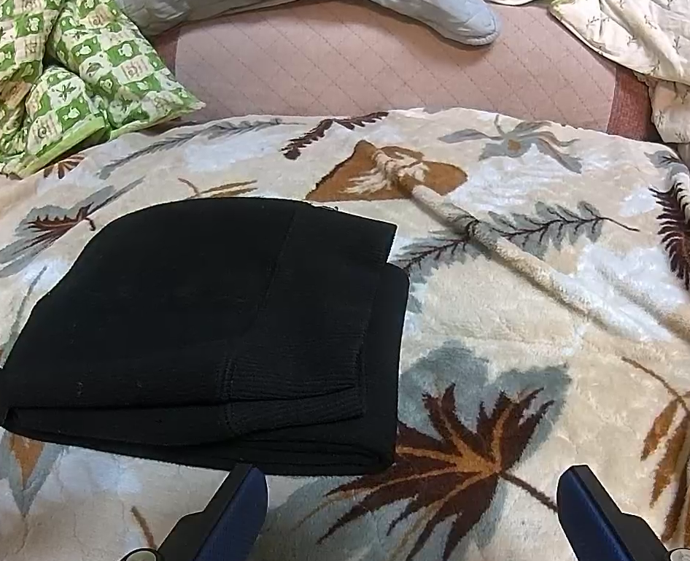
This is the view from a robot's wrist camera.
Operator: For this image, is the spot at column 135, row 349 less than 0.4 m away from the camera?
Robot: Yes.
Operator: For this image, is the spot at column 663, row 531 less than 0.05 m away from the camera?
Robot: No.
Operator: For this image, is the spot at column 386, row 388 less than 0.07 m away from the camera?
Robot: No.
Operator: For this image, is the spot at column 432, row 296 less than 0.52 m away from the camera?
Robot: Yes.
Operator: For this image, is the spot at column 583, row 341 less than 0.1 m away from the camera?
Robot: No.
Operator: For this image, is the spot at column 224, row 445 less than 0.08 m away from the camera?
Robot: No.
